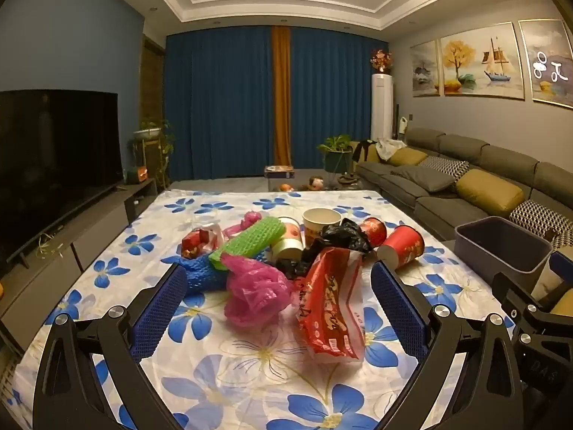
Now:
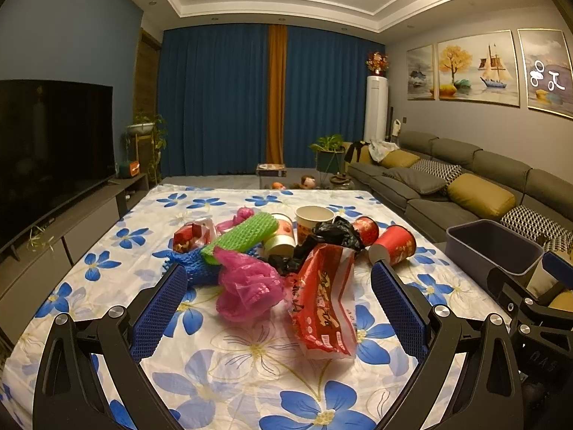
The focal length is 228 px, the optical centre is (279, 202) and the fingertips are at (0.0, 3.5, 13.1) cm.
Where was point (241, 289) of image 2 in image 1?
[248, 294]
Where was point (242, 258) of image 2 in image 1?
[249, 263]
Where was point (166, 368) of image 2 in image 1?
[176, 373]
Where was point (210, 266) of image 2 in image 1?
[218, 272]
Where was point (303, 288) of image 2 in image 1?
[310, 292]
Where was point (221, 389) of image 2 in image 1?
[230, 393]
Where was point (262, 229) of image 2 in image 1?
[269, 233]
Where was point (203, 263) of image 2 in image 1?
[211, 268]
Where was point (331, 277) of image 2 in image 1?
[339, 280]
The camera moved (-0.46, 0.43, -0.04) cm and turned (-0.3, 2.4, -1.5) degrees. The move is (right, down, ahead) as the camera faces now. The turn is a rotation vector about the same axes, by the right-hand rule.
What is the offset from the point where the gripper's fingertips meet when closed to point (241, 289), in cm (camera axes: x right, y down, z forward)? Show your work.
Match in image 1: (248, 294)
Lens distortion: small
Without the rotation = (248, 294) rotated by (0.3, -2.4, 1.5) degrees = (236, 292)
Parallax in x = 236 - 241 = -5 px, too small to triangulate
Depth ≈ 24.7 cm
Right of the camera ≈ -4.4 cm
Down from the camera ≈ 10.1 cm
From the fingertips = (right, down, depth) - fingertips = (-4.4, 10.1, 24.7) - (0.0, 3.5, 13.1) = (-4.4, 6.6, 11.6) cm
If I closed now, would that point be between the fingertips? no
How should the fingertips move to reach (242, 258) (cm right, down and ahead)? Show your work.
Match in image 1: (249, 263)
Lens distortion: small
Without the rotation = (249, 263) rotated by (0.3, -2.4, 1.5) degrees = (238, 261)
Parallax in x = 238 - 242 = -4 px, too small to triangulate
Depth ≈ 27.9 cm
Right of the camera ≈ -4.7 cm
Down from the camera ≈ 7.1 cm
From the fingertips = (right, down, depth) - fingertips = (-4.7, 7.1, 27.9) - (0.0, 3.5, 13.1) = (-4.7, 3.6, 14.8) cm
If I closed now, would that point be between the fingertips? no
